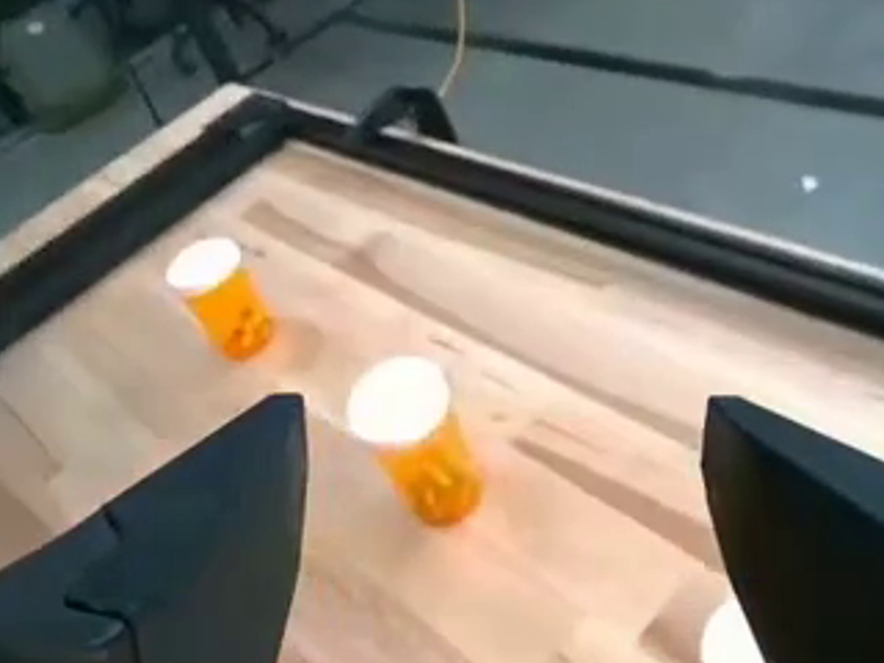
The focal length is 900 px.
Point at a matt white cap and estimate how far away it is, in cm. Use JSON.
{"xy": [211, 258], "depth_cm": 54.8}
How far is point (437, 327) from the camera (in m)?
0.529
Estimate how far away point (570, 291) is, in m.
0.514
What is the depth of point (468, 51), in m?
2.911
